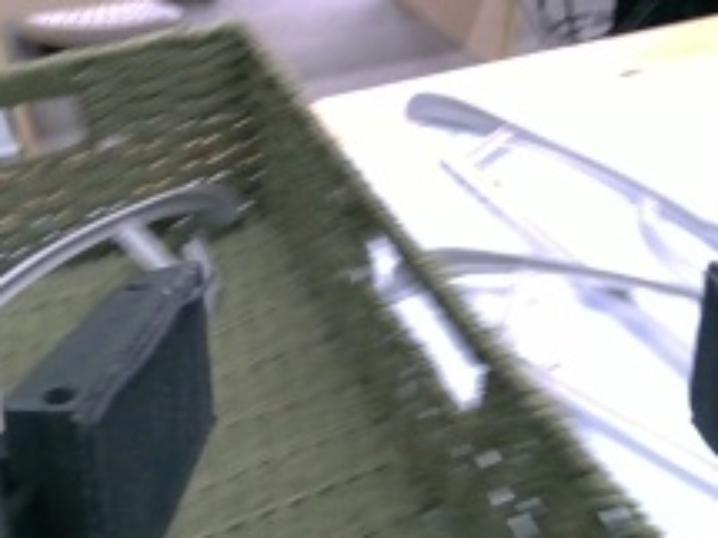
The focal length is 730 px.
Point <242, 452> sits 0.303 m from the camera.
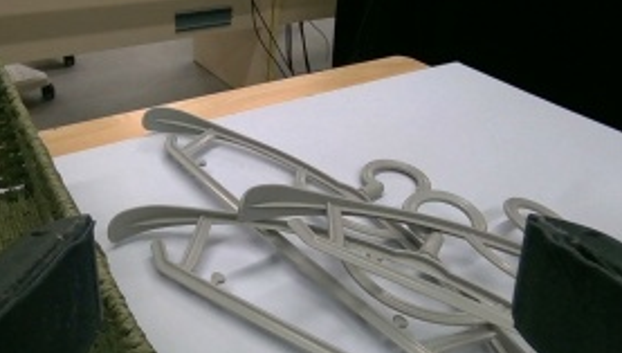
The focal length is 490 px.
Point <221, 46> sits 2.075 m from the camera.
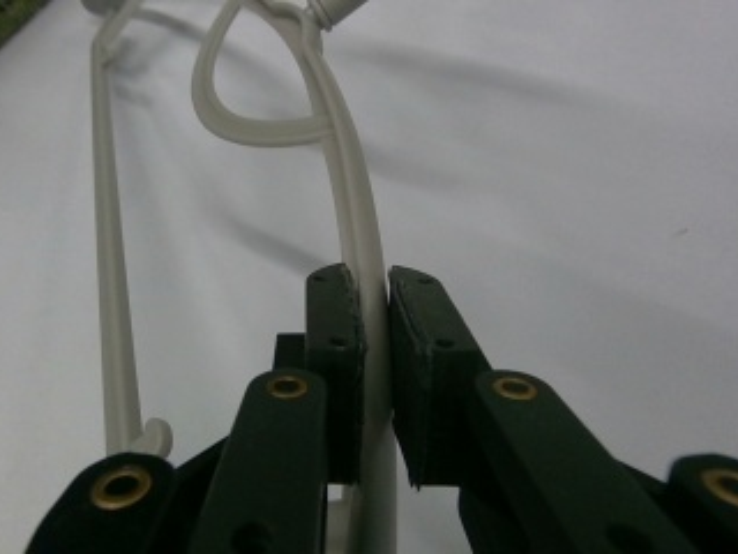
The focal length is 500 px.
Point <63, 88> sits 0.286 m from the camera.
